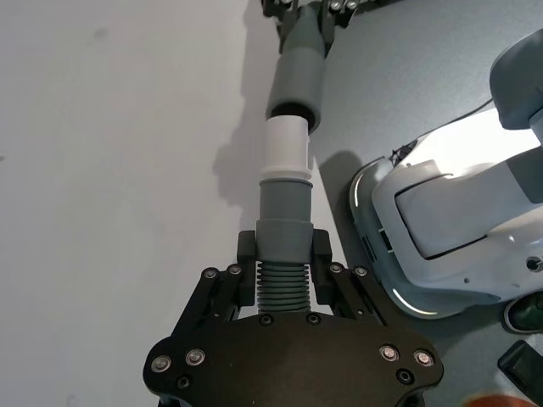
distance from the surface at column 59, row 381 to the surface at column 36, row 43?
34.3cm
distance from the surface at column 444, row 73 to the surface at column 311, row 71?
120.7cm
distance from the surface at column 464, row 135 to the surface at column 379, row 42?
53.8cm
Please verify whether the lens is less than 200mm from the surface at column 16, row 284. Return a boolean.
false
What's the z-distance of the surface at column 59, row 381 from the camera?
28.6cm
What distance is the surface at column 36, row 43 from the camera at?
35.8cm
